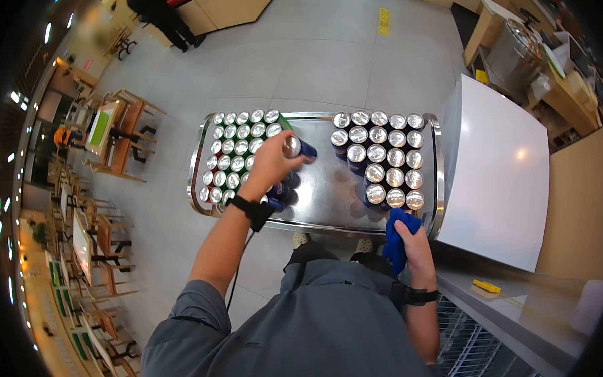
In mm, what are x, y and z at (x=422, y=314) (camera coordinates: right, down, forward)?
(249, 262, 320)

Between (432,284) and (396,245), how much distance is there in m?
0.121

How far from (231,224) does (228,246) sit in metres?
0.041

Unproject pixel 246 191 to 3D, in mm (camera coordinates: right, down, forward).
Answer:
(-108, 6, 401)

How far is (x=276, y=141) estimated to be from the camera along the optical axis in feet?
1.378

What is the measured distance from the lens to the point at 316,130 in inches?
30.34

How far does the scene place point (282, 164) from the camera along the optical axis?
1.406 feet

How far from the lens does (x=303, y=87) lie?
165.7 centimetres

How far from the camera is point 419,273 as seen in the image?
36.0cm

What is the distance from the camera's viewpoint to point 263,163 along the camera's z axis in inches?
16.12

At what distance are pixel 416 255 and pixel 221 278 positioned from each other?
390 mm

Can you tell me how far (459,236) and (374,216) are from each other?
0.959ft

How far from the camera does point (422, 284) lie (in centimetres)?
34.8

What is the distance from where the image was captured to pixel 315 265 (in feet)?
1.911

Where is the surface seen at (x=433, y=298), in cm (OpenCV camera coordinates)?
(27.7, 23.2, 33.0)

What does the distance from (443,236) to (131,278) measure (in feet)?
11.437

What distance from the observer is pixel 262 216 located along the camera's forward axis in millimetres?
449
